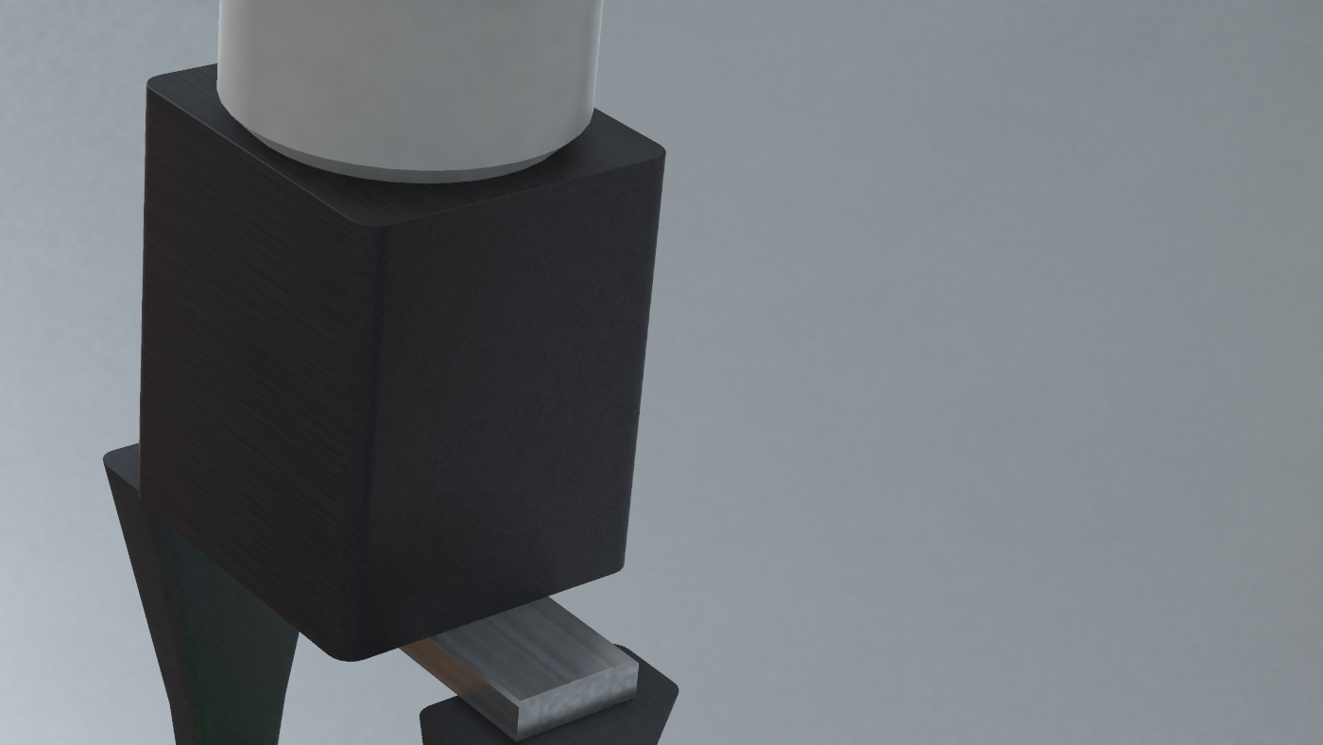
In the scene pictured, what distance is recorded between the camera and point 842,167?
97.0 centimetres

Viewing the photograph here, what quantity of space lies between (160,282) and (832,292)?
0.518 metres

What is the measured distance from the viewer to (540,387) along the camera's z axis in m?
0.392

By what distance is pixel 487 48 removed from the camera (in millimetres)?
366

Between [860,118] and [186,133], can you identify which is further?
[860,118]

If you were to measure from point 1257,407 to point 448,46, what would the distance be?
0.524m

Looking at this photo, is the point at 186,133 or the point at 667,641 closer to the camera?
the point at 186,133

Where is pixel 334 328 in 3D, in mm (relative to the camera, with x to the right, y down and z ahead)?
(-38, -5, 373)

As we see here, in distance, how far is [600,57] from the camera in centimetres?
103.6

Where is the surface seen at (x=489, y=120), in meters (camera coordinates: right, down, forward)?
(-0.020, -0.029, 0.371)

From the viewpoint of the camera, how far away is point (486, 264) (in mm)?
377

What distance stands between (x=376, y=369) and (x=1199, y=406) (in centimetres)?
51.4

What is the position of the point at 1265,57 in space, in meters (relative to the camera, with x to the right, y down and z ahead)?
(0.195, -0.101, 1.025)

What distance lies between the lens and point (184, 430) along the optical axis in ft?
1.334

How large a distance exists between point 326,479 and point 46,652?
1.346ft

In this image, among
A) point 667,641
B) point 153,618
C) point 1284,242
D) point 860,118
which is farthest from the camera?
point 860,118

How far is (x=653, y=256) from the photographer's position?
39.6cm

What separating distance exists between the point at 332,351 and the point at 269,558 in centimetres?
3.6

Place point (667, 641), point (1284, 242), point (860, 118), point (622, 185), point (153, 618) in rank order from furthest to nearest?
point (860, 118) > point (1284, 242) > point (667, 641) > point (153, 618) > point (622, 185)

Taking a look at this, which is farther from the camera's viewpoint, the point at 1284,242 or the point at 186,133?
the point at 1284,242

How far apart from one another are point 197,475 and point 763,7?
67.8cm

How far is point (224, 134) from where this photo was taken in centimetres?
38.3

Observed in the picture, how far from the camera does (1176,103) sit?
3.281ft
